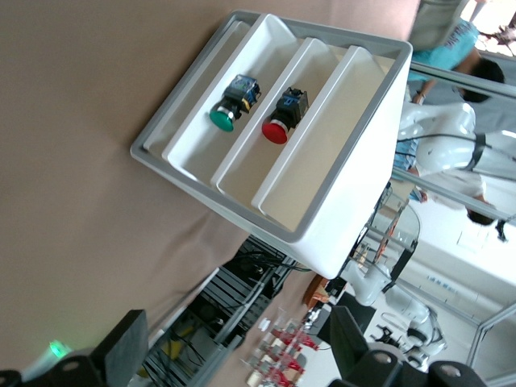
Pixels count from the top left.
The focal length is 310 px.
So is the green button at pixel (221, 120) left of the fingers, or right of them? Return JSON.
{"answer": "left"}
How far away does the green button at pixel (221, 120) sit from the point where this was shot in cm? Return JSON.
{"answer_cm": 42.4}
How far is the green button at pixel (221, 120) displaced vertically from the end effector's aim, in the end effector frame in cm? Return JSON. Use signs: + is down.
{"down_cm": -14.3}
